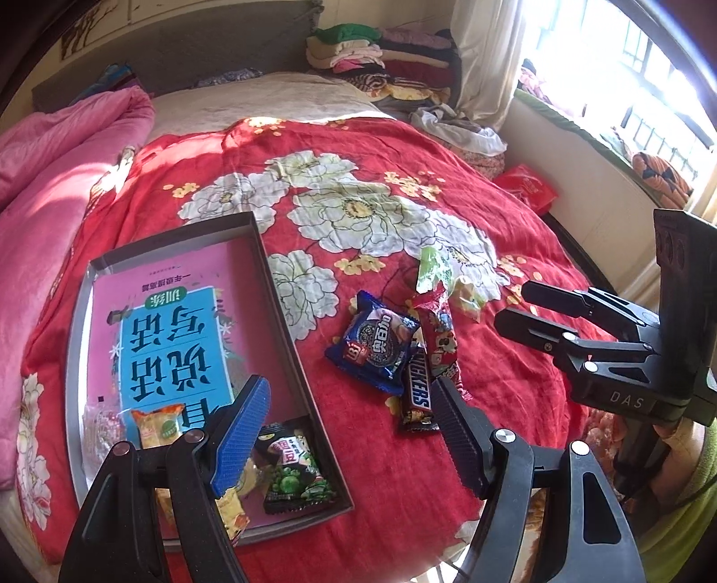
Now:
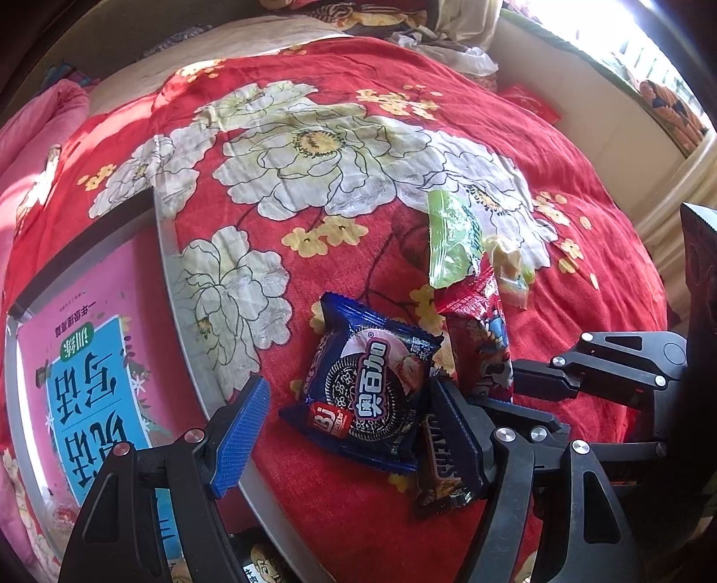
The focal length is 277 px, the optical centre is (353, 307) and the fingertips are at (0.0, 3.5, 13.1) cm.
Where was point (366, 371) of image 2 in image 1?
[379, 328]
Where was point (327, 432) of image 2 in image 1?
[353, 361]
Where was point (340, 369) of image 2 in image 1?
[366, 325]
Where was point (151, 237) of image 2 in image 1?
[243, 244]
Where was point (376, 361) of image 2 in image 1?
[384, 324]
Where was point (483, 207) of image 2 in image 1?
[456, 260]
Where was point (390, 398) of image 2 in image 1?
[391, 344]
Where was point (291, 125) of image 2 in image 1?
[340, 193]
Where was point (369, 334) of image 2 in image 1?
[382, 311]
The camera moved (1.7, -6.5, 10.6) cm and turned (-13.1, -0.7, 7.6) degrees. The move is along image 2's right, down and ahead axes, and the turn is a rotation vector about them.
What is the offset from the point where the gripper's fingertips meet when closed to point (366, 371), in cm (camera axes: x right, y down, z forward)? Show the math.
In image 1: (379, 328)
Lens distortion: small
With the camera's turn undone = (379, 328) rotated by (13.1, 0.7, -7.6) degrees = (381, 261)
Parallax in y = 261 - 371 = -110 px
Pixels from centre = 261 - 307 = -46 px
Depth = (focal length × move down - pixels from centre × move ahead) / parallax = (277 × (-6.5) - (-46) × 10.6) / (-110) = (-1800.5 - (-487.6)) / (-110) = -1312.9 / (-110) = 11.9 cm
Right of the camera = (x - centre x) × depth / focal length = (366 - 353) × 11.9 / 277 = 0.6 cm
Down from the camera = (y - centre y) × depth / focal length = (371 - 307) × 11.9 / 277 = 2.7 cm
From the fingertips = (right, down, depth) - fingertips = (0.6, 2.7, 11.9) - (0.0, 3.5, 13.1) = (0.6, -0.8, -1.2) cm
Would the fingertips close on that exact spot? yes
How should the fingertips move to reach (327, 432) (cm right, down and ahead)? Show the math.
In image 1: (353, 361)
Lens distortion: small
With the camera's turn undone = (353, 361) rotated by (13.1, 0.7, -7.6) degrees = (359, 296)
Parallax in y = 296 - 432 = -136 px
Pixels from centre = 296 - 307 = -11 px
Depth = (focal length × move down - pixels from centre × move ahead) / parallax = (277 × (-6.5) - (-11) × 10.6) / (-136) = (-1800.5 - (-116.6)) / (-136) = -1683.9 / (-136) = 12.4 cm
Right of the camera ≈ -1.2 cm
Down from the camera ≈ 6.1 cm
From the fingertips = (right, down, depth) - fingertips = (-1.2, 6.1, 12.4) - (0.0, 3.5, 13.1) = (-1.2, 2.6, -0.7) cm
Would the fingertips close on that exact spot? no
